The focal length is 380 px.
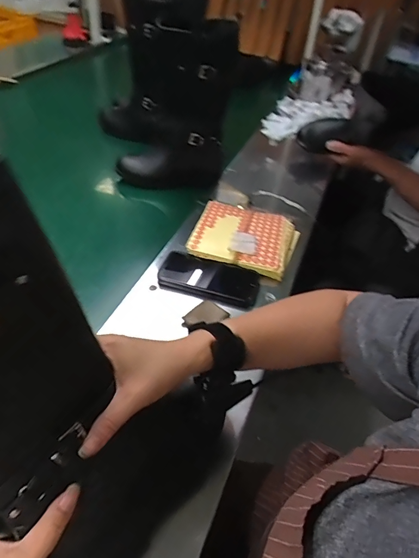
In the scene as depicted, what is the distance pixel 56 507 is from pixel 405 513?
0.249m

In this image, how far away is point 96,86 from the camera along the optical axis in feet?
5.572

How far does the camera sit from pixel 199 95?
0.792 m

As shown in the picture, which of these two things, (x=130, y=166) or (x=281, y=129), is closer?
(x=130, y=166)

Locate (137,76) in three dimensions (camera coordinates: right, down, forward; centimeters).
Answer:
(-18.0, -50.7, 96.2)

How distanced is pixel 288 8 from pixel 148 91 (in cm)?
69.3

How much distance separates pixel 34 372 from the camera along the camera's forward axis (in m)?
0.265

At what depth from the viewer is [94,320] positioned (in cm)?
69.5

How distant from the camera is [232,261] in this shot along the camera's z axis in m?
0.683

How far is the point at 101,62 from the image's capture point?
171.8cm

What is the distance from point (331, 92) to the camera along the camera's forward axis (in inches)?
52.18

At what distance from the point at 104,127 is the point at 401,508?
1128mm

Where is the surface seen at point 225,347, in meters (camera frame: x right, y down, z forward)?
(0.015, 0.069, 0.383)

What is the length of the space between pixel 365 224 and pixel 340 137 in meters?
0.254

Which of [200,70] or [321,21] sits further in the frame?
[321,21]

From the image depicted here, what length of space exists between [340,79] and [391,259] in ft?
2.248

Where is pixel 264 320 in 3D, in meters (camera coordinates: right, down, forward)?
(0.060, 0.045, 0.417)

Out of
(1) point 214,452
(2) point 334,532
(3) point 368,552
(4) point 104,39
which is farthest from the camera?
(4) point 104,39

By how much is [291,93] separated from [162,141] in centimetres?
61.0

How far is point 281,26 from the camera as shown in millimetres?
1386

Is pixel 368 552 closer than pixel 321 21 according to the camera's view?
Yes

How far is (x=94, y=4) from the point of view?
1557mm

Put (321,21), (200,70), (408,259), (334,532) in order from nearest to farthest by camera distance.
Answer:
(334,532), (200,70), (408,259), (321,21)
